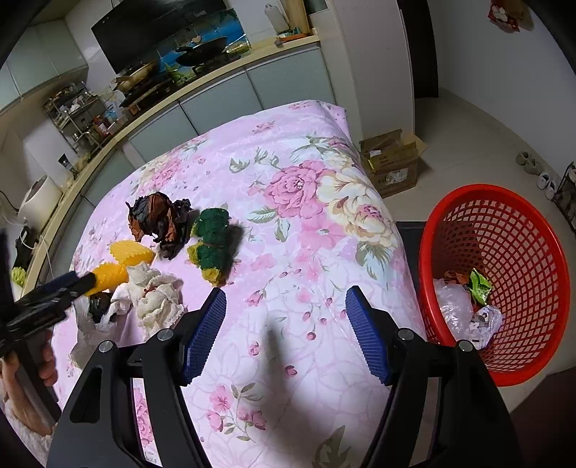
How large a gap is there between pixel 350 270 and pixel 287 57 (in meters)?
1.081

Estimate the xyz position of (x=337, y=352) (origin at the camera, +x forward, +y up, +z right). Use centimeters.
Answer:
(12.5, -7.4, 3.3)

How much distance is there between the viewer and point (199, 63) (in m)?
0.895

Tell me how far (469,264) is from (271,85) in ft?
3.517

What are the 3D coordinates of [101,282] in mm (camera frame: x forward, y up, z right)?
(188, -53, -214)

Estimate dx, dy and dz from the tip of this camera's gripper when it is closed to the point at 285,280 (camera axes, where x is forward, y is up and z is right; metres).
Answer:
(0.041, 0.002, -0.001)

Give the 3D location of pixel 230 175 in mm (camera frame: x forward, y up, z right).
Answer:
(287, 82, -75)

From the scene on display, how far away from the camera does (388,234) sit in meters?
0.172

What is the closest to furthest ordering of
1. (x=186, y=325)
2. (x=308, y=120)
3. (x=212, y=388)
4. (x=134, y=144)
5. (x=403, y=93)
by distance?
(x=186, y=325) → (x=212, y=388) → (x=308, y=120) → (x=403, y=93) → (x=134, y=144)

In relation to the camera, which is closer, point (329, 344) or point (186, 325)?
point (186, 325)

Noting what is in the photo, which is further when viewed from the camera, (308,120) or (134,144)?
(134,144)

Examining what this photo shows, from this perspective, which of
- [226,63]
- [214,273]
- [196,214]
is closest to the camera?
[214,273]

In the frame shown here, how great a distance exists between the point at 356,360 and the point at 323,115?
0.346 m

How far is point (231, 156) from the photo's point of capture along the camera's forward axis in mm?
315

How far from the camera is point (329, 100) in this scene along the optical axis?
101.0cm

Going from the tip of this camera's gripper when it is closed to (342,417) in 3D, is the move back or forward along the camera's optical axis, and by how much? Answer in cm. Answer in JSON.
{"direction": "back", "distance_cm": 3.0}

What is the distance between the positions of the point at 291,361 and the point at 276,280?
65 mm

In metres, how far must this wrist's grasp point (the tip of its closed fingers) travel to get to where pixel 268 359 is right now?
0.051

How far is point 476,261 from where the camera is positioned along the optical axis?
236 millimetres

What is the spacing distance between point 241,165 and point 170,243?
14.3 cm

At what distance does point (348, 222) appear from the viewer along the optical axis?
0.182 meters

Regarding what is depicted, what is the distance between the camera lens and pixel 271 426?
107 mm

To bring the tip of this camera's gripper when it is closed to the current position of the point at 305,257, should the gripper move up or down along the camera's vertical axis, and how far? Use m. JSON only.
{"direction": "up", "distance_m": 0.020}

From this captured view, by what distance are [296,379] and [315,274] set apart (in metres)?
0.078

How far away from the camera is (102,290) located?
0.191m

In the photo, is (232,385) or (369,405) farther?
(232,385)

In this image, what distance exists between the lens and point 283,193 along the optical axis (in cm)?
22.6
